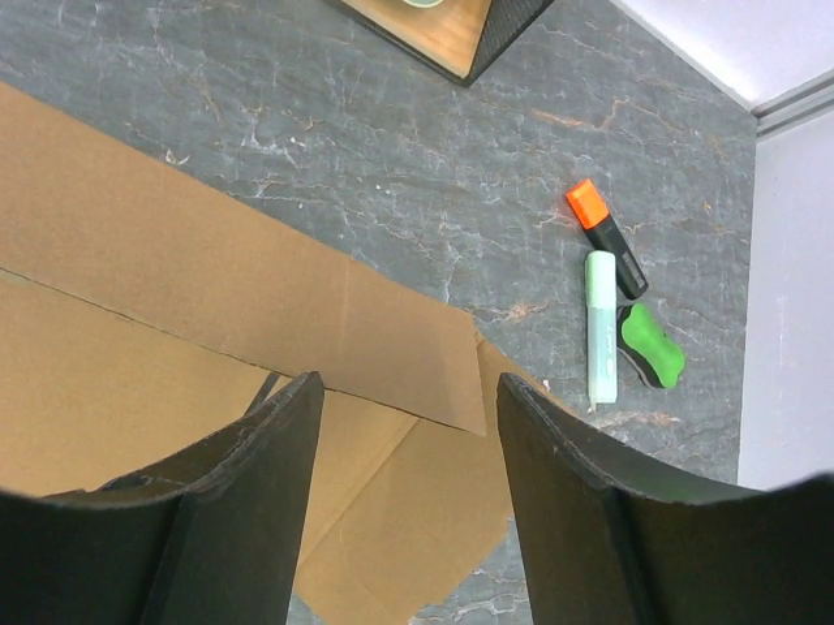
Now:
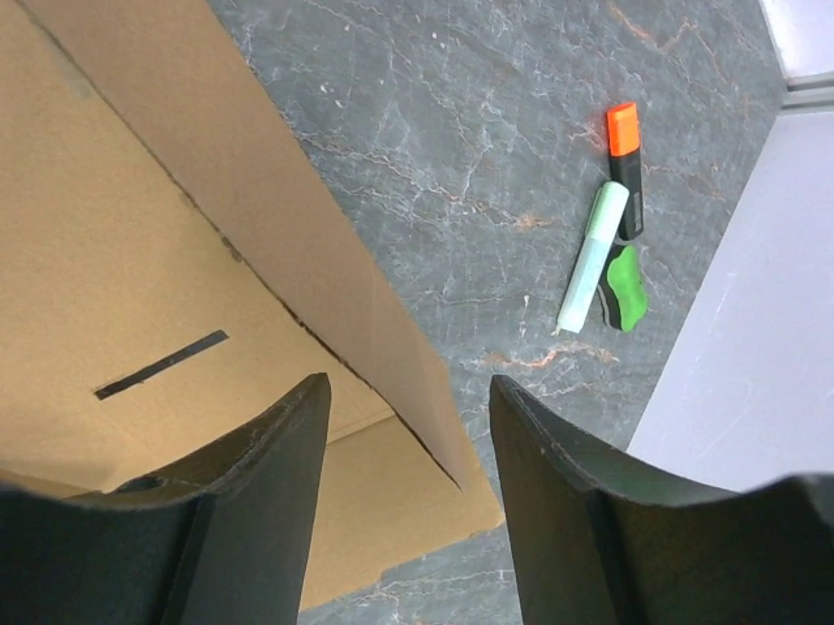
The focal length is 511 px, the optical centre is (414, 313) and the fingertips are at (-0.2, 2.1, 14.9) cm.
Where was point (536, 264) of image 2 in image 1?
[544, 348]
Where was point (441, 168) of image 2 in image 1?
[417, 289]
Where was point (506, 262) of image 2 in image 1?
[511, 354]
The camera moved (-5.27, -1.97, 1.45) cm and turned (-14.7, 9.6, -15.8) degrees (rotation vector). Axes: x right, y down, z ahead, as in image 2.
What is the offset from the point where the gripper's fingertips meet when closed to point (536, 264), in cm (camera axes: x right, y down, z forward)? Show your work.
Same point in image 1: (544, 348)
Lens distortion: small
Corrected for the turn = (544, 348) rotated by (14.7, -9.6, 15.8) degrees = (461, 240)
Disparity in x = 461 − 536 = -75 px
Pixels from centre = 461 − 414 = 47 px
Depth = (focal length × move right − pixels from centre × move ahead) ÷ disparity = (511 × (-5.27) − 47 × 1.45) ÷ (-75) = (-2692.97 − 68.15) ÷ (-75) = -2761.12 ÷ (-75) = 36.8 cm
Right of the camera = (x − centre x) × depth ÷ focal length = (536 − 414) × 36.8 ÷ 511 = 8.8 cm
Down from the camera = (y − centre y) × depth ÷ focal length = (264 − 313) × 36.8 ÷ 511 = -3.5 cm
From the fingertips = (right, down, depth) − fingertips = (8.8, -3.5, 36.8) − (-0.2, 2.1, 14.9) = (9.0, -5.6, 21.9) cm
Would closing now pinch that exact spot? no
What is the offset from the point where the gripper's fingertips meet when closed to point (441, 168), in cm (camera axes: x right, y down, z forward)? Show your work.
Same point in image 1: (417, 289)
Lens distortion: small
Corrected for the turn = (417, 289) rotated by (14.7, -9.6, 15.8) degrees = (355, 143)
Disparity in x = 355 − 441 = -86 px
Pixels from centre = 355 − 414 = -59 px
Depth = (focal length × move right − pixels from centre × move ahead) ÷ disparity = (511 × (-5.27) − (-59) × 1.45) ÷ (-86) = (-2692.97 − (-85.55)) ÷ (-86) = -2607.42 ÷ (-86) = 30.3 cm
Right of the camera = (x − centre x) × depth ÷ focal length = (441 − 414) × 30.3 ÷ 511 = 1.6 cm
Down from the camera = (y − centre y) × depth ÷ focal length = (168 − 313) × 30.3 ÷ 511 = -8.6 cm
From the fingertips = (right, down, depth) − fingertips = (1.6, -8.6, 30.3) − (-0.2, 2.1, 14.9) = (1.8, -10.7, 15.4) cm
Would closing now pinch that exact spot? no
